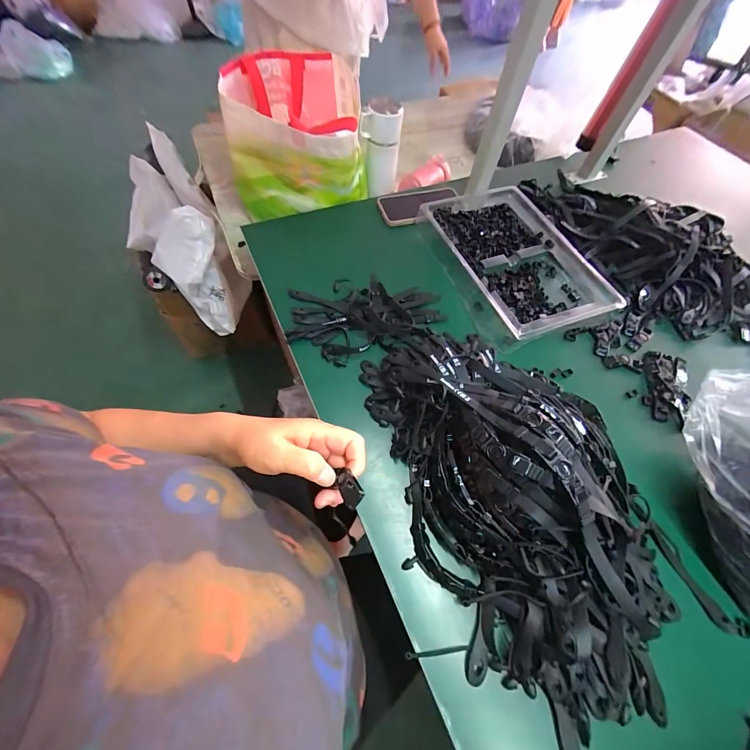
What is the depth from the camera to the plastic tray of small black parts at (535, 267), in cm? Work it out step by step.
Edge pixels: (422, 206), (624, 306)
True size parallel to the image plane ~ 39.7 cm
Size in the image = sqrt((624 - 422)**2 + (306 - 206)**2) = 225 px
Focal length ~ 340 px
Depth = focal length * true size / size in the image = 340 * 39.7 / 225 = 60.0 cm
